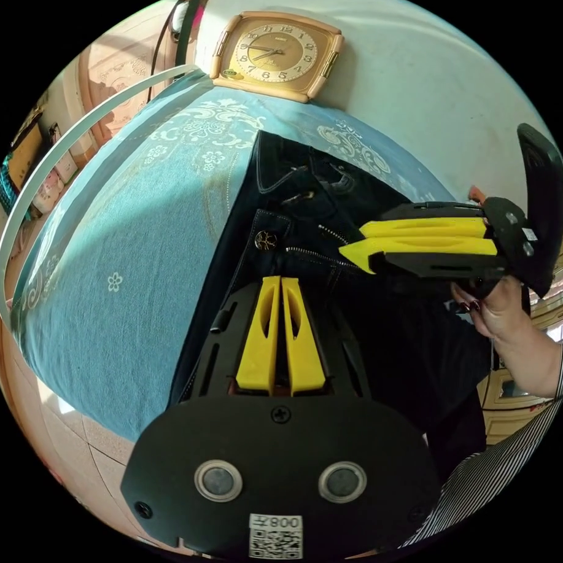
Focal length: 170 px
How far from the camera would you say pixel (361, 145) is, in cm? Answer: 43.3 cm
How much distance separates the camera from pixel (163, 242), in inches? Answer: 7.6 in
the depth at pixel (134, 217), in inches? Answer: 7.4 in
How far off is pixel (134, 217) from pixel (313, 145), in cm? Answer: 41.6 cm
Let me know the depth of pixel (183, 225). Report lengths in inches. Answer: 8.2 in
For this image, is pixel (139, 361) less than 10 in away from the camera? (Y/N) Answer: Y
